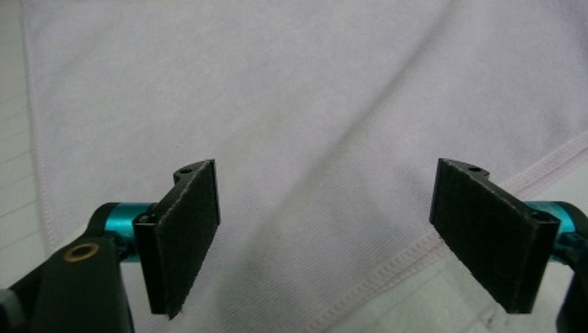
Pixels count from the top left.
### From this vantage point, how far off is the point at <448, 229>? Use meters. Just the number.
0.092

### From this vantage point, how far off is the towel at <278, 104>? Use meters. Just the number.
0.181

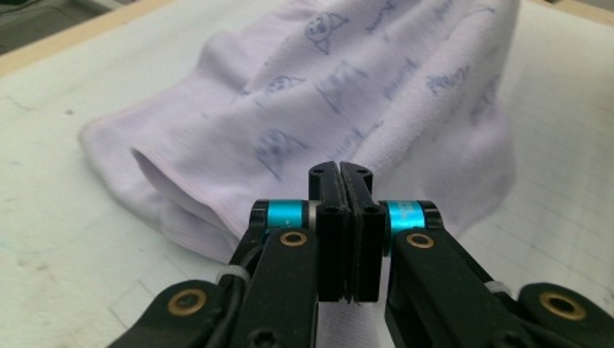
### From this vantage point, how far off is the point at <565, 167>? Use meters. Just the number.
0.259

### From this vantage point, how far off is the point at <251, 41>? Use meters. Just the number.
0.348

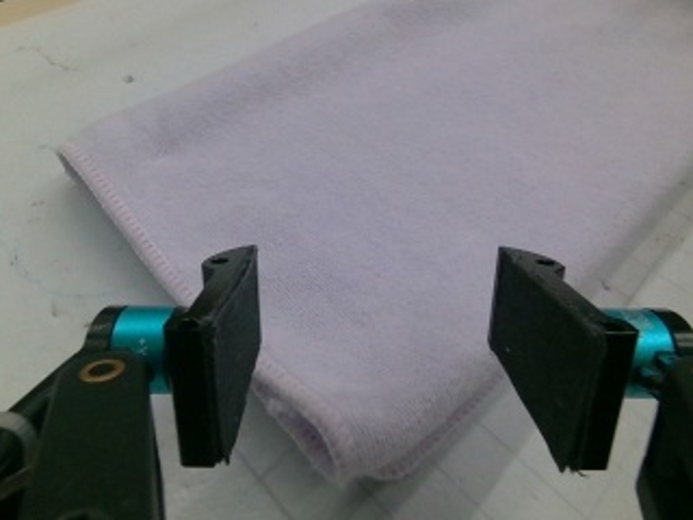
### From this vantage point, how far off is the towel at <434, 139>? Use meters. Just the number.
0.223

### From this vantage point, how far off is the point at <665, 31>? Use meters. Just the number.
0.300

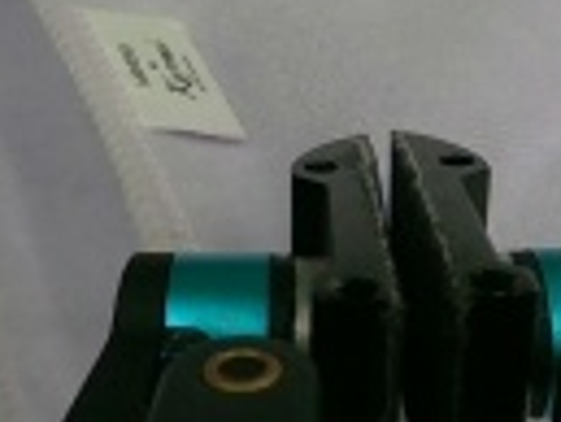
### From this vantage point, how far off is the small white label at <163, 67>? Use meters. Just the number.
0.194

### From this vantage point, how far off is the point at <171, 89>? Use meters. Just the number.
0.191

